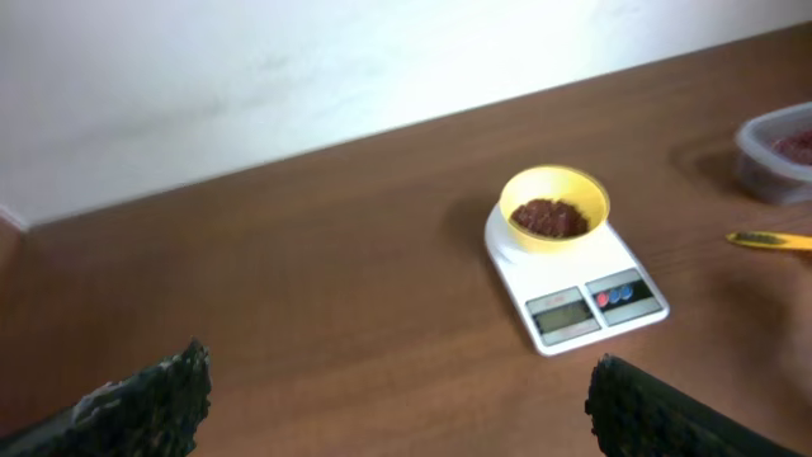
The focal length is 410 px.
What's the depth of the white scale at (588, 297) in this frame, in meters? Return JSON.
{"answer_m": 0.468}
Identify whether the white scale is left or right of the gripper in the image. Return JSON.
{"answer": "right"}
